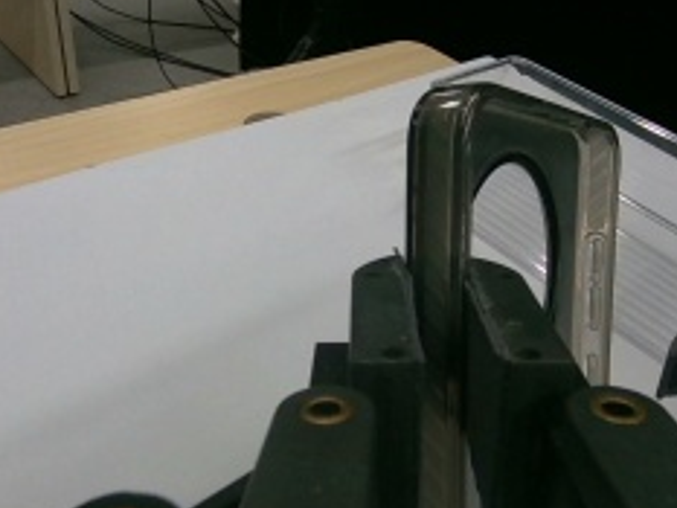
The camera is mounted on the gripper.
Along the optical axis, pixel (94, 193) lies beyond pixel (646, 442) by 30.5 cm.
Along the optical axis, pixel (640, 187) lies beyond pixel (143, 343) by 16.4 cm.
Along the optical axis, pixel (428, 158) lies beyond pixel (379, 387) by 2.6 cm.
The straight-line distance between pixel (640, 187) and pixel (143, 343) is 36.6 cm.
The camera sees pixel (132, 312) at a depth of 30.6 cm.
